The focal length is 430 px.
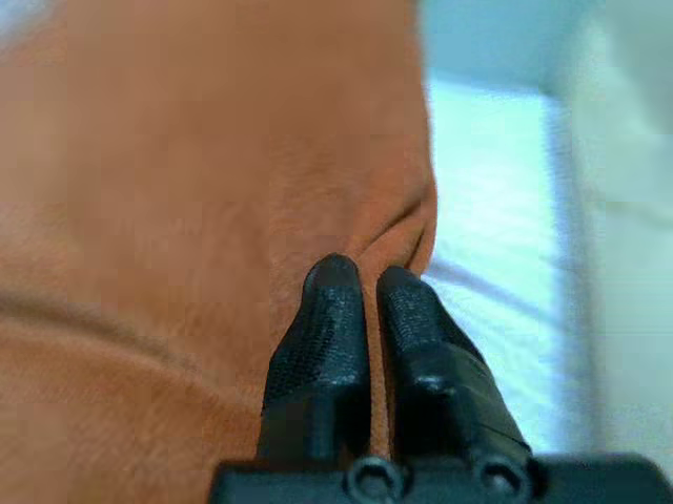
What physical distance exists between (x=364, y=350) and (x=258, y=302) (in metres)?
0.043

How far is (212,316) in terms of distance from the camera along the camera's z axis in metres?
0.099

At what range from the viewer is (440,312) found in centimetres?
7.2

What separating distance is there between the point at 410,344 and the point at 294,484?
25 mm

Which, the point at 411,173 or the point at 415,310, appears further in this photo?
the point at 411,173

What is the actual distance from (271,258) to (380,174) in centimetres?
3.9

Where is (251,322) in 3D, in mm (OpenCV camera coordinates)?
(-20, 18, 99)

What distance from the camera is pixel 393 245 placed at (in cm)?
10.8

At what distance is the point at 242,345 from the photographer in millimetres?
96

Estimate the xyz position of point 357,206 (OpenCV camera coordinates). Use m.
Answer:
(0.005, -0.011, 0.115)

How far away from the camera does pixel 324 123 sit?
127 millimetres

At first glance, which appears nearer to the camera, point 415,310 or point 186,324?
point 415,310

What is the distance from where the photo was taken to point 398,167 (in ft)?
0.394

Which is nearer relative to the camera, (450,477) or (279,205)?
(450,477)

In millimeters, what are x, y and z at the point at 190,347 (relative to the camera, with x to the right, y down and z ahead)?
(-32, 22, 94)

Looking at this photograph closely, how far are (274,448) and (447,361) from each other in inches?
1.07

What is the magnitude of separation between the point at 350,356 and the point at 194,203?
0.074 m

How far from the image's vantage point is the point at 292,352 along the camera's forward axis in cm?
6.5

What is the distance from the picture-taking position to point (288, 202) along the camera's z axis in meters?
0.116

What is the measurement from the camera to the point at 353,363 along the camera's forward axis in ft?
0.205
